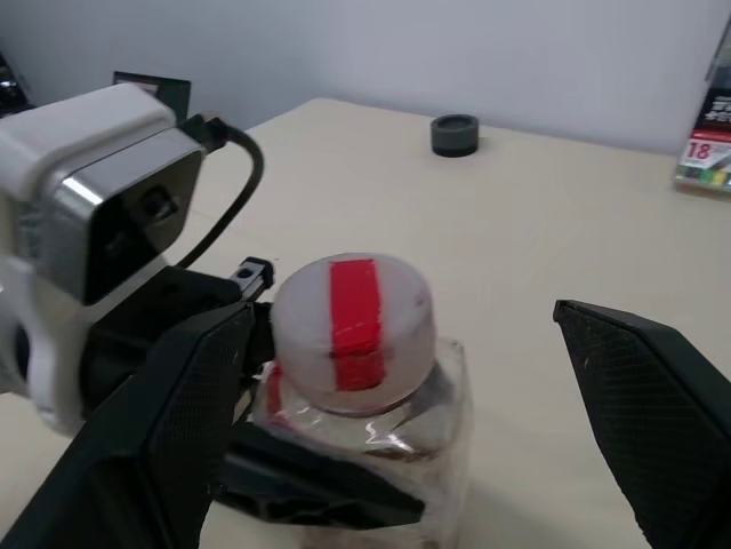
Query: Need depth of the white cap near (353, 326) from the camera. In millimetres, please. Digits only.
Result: 91
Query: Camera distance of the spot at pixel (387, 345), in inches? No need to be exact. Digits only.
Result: 4
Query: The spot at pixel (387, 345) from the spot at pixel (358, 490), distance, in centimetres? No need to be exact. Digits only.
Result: 4
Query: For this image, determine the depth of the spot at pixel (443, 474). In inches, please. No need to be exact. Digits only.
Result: 4
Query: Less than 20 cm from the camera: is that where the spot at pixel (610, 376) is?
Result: yes
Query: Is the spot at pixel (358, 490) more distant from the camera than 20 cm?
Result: no
